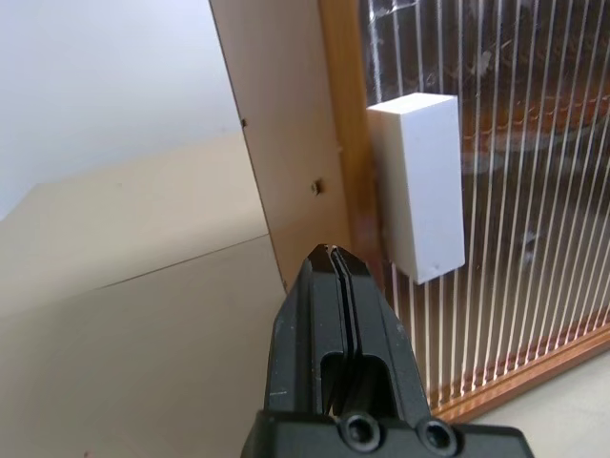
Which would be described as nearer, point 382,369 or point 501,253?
point 382,369

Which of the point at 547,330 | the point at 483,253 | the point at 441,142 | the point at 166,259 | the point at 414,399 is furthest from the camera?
the point at 166,259

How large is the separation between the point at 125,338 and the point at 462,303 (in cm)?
22.5

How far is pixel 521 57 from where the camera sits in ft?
0.362

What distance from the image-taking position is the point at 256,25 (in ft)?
0.460

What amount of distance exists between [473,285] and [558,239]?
0.048 meters

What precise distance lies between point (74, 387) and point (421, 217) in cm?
24.0

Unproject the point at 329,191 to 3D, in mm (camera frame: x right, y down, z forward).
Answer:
(7, -11, 113)

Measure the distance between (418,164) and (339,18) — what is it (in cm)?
4.0

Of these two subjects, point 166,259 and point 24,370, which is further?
point 166,259

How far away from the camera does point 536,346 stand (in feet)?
0.622

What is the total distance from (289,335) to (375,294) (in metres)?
0.023

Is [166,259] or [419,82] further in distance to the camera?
[166,259]

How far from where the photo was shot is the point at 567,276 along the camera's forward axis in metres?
0.178

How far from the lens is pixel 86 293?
318mm

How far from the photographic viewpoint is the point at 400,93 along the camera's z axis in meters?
0.102

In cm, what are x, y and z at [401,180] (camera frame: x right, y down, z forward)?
(2.5, -1.3, 9.7)

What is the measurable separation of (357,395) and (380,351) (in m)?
0.011

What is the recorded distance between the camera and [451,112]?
9.4 cm

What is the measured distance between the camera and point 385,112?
9.3 centimetres

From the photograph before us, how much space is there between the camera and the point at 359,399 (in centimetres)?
7.2

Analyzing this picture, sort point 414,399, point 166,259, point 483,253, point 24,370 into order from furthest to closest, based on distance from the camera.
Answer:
point 166,259, point 24,370, point 483,253, point 414,399

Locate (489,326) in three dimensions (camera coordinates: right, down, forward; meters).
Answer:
(0.079, 0.042, 0.159)
